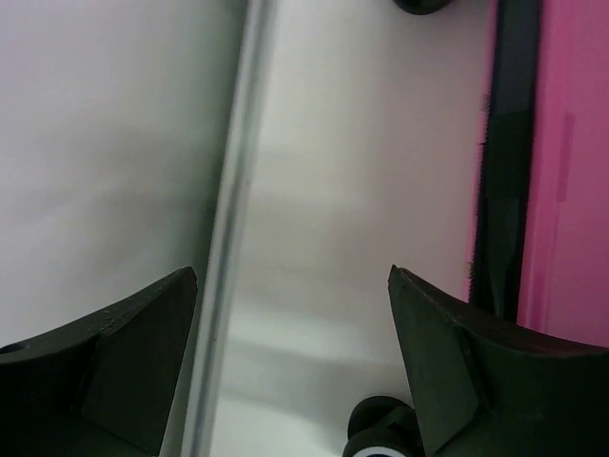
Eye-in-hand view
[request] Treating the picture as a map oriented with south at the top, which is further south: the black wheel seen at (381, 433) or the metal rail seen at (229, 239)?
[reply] the metal rail
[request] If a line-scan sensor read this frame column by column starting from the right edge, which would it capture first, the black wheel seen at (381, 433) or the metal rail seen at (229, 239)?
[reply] the black wheel
